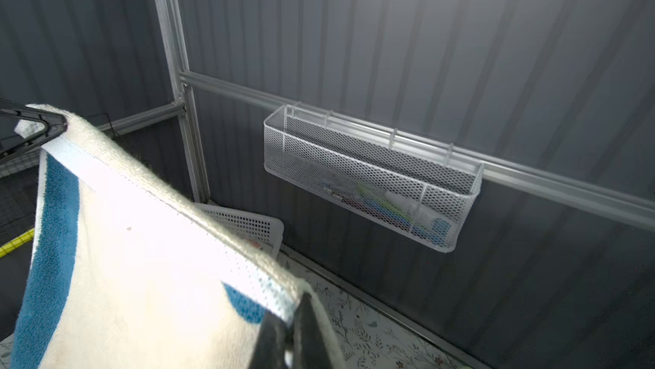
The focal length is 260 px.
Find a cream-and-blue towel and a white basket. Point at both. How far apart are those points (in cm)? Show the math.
Cream-and-blue towel: at (149, 295), depth ≈ 16.4 cm
White basket: at (415, 195), depth ≈ 42.3 cm
Difference across the image ≈ 29.5 cm
Depth difference = 42.3 − 16.4 = 25.9 cm
Distance = √(difference across the image² + depth difference²) = √(29.5² + 25.9²) = 39.3 cm
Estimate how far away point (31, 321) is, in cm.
24.0
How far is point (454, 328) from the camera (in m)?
0.616
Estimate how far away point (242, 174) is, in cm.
86.9
